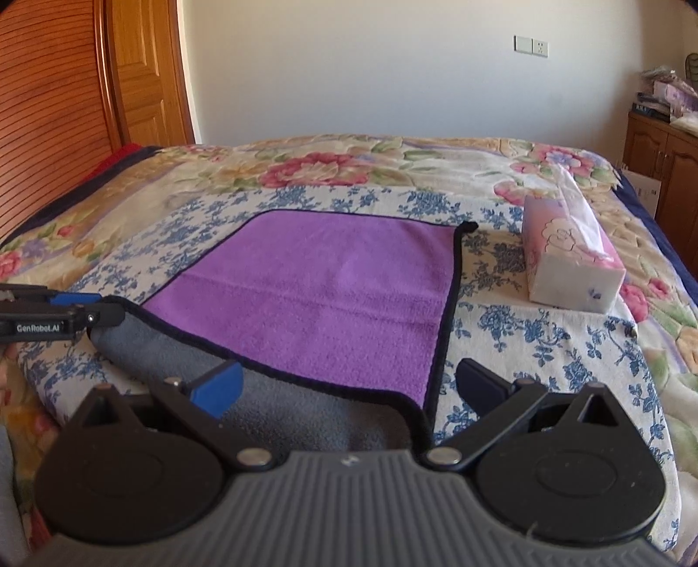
hey which is further back, the spot at (241, 303) or the spot at (431, 506) The spot at (241, 303).
Tell me the distance from the camera to the spot at (371, 104). Measure in m. 1.460 m.
What is the distance between the spot at (264, 332) and the spot at (431, 506), measured point to point, in m? 0.226 m.
Is the spot at (264, 332) more in the foreground than the spot at (162, 487)? Nope.
The spot at (337, 135) and the spot at (285, 119): which is further from the camera? The spot at (285, 119).
Estimate, in the real 3D scene, the distance from the spot at (285, 119) to the spot at (371, 104). Measure in m. 0.495 m.
